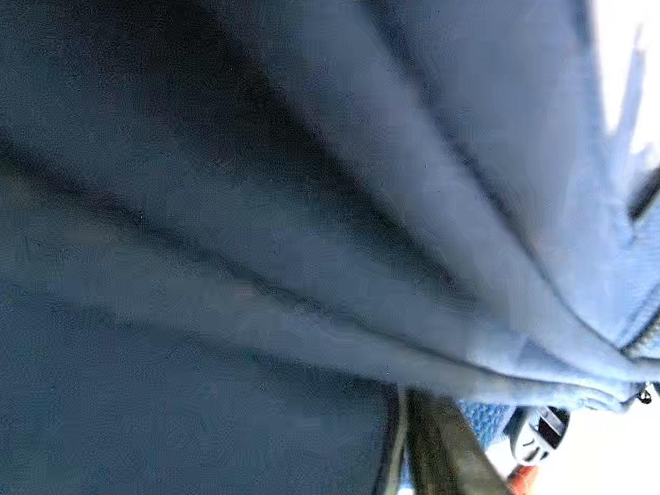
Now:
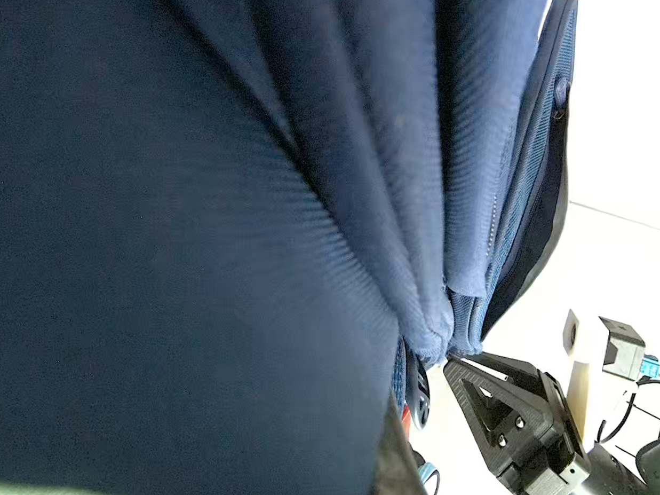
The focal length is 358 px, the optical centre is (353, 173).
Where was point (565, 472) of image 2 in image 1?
out of view
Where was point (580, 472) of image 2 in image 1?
out of view
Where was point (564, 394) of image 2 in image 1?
out of view
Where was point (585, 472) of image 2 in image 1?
out of view
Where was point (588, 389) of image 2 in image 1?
out of view
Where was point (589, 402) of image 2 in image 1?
out of view
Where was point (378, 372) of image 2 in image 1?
moved
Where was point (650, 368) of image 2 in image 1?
out of view
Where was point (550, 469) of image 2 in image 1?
out of view
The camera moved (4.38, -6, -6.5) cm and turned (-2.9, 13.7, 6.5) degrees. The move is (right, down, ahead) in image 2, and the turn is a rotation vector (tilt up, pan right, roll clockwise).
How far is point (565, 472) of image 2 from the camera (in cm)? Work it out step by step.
Same point in image 1: out of view, so can't triangulate
Depth by eye: about 25.1 cm
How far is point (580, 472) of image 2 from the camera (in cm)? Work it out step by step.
Same point in image 1: out of view, so can't triangulate
Depth by eye: about 25.0 cm
